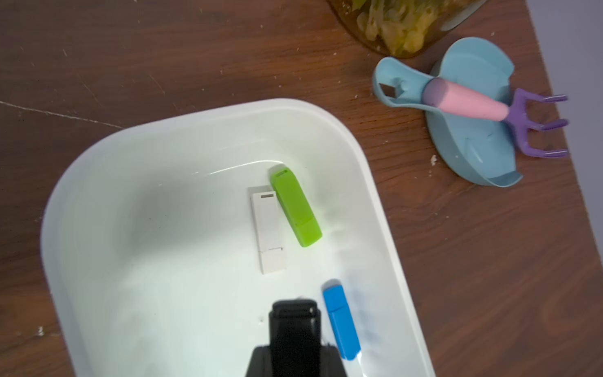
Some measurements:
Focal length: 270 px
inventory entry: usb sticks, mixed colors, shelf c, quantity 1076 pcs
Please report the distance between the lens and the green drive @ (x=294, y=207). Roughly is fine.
About 0.21m

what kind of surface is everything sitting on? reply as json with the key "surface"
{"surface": "dark brown wood-look table"}

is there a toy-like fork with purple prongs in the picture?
yes, there is

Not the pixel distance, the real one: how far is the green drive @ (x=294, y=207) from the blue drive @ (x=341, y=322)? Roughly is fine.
About 0.09m

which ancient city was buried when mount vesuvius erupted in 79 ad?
pompeii was buried by the eruption, along with nearby towns like herculaneum.

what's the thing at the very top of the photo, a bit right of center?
a clear bowl with something yellowish-green in it

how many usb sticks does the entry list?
1076 pcs

